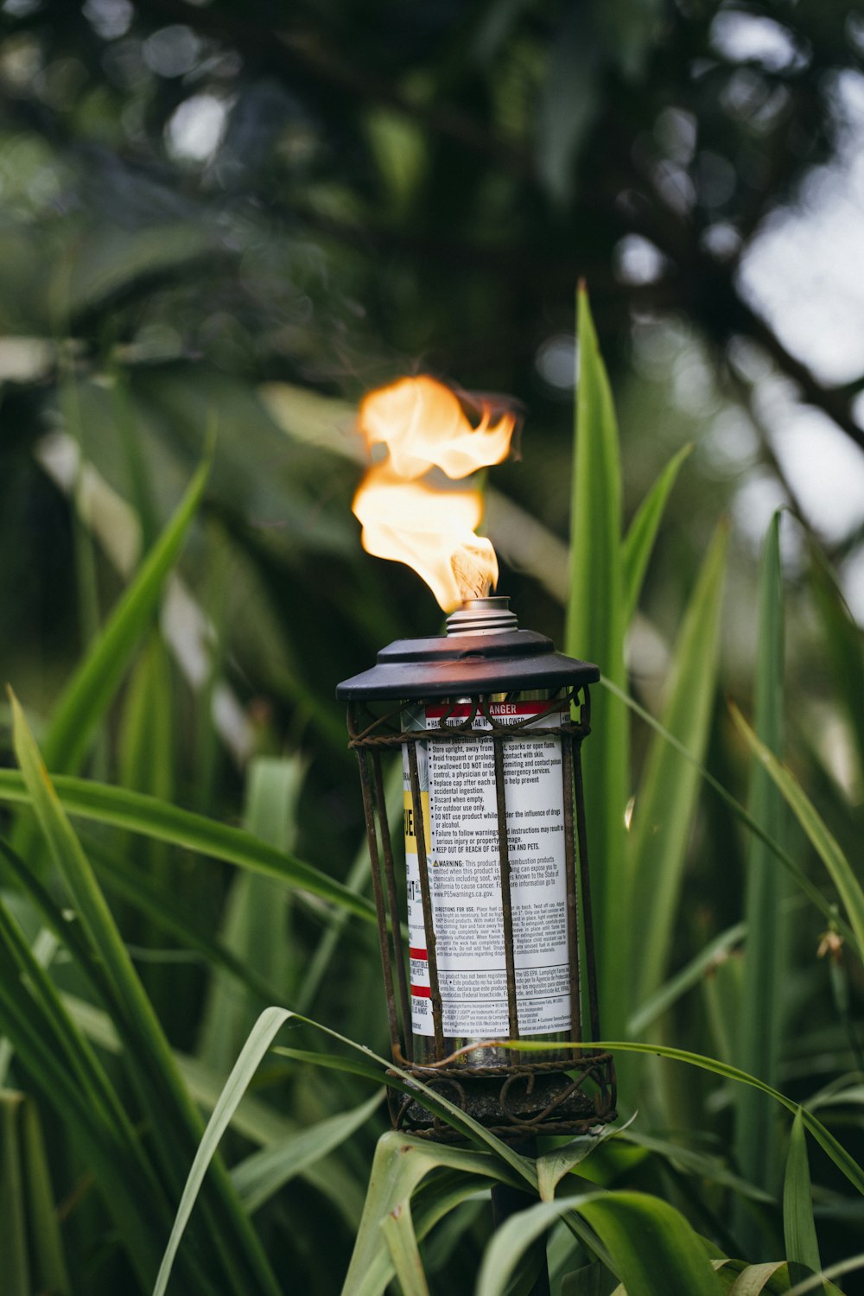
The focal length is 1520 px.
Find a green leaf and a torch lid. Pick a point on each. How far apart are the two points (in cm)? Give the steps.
Green leaf: pixel (601, 645), depth ≈ 70.4 cm
Torch lid: pixel (467, 666), depth ≈ 56.6 cm
Difference across the image ≈ 6.6 cm
Depth difference = 70.4 − 56.6 = 13.8 cm
Distance = √(difference across the image² + depth difference²) = √(6.6² + 13.8²) = 15.3 cm
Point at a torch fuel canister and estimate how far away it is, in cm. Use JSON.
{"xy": [486, 835], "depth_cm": 57.0}
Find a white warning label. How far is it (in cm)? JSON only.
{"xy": [480, 875], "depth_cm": 56.9}
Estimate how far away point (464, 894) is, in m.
0.570
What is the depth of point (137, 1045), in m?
0.640
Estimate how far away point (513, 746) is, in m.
0.575
